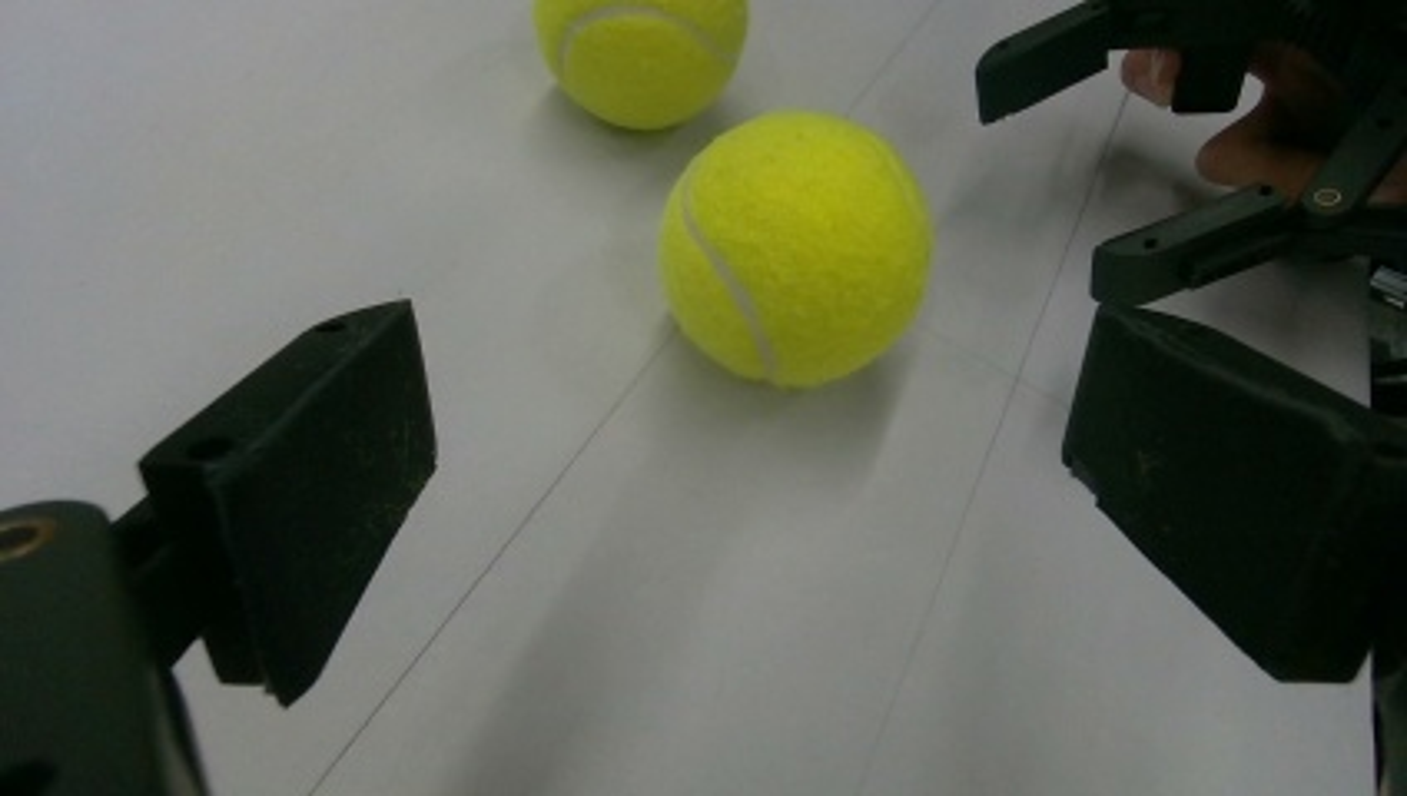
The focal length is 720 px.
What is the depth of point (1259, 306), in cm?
25.7
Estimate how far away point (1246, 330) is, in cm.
24.9
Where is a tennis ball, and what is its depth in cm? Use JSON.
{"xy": [794, 227], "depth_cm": 15.0}
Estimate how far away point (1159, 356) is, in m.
0.080
